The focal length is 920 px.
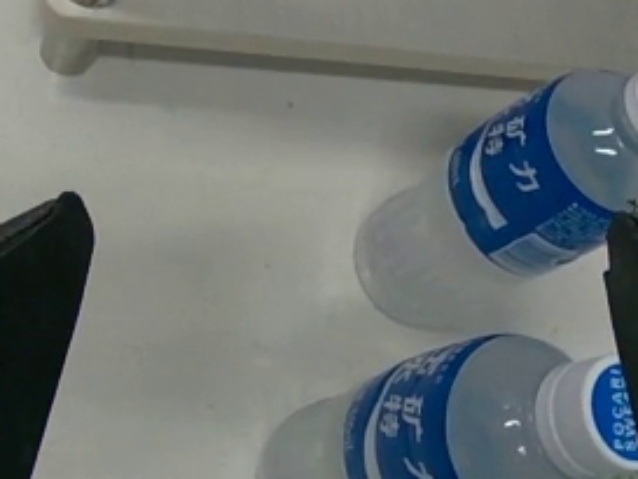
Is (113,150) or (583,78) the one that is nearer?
(583,78)

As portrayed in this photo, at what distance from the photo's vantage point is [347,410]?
34.7cm

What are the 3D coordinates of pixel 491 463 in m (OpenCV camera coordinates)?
(0.048, 0.062, 0.261)

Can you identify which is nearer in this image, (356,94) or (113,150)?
(113,150)

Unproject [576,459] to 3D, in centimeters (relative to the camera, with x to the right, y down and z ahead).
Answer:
(6.7, 5.6, 24.2)

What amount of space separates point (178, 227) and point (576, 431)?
0.235 metres

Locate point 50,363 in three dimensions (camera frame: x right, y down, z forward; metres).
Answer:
(-0.039, 0.018, 0.140)

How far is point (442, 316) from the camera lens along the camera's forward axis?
1.461 feet

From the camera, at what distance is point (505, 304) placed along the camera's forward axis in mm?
483

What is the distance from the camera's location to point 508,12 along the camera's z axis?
0.460m

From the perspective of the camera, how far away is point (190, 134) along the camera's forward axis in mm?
442

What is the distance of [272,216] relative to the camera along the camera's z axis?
44.6cm

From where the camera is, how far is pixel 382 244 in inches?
17.04

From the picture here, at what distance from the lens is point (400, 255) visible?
1.375ft

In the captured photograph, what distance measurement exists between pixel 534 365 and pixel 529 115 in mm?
107

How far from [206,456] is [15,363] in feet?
0.931

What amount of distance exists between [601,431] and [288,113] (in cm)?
27.3

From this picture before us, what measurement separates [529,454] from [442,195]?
0.490 ft

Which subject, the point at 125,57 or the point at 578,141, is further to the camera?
the point at 125,57

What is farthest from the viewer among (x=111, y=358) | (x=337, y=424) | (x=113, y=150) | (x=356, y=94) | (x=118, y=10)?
(x=356, y=94)

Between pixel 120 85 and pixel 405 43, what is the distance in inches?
5.39

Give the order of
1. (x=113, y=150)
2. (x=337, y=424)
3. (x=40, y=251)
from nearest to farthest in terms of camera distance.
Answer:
(x=40, y=251)
(x=337, y=424)
(x=113, y=150)

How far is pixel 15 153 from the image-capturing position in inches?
16.03
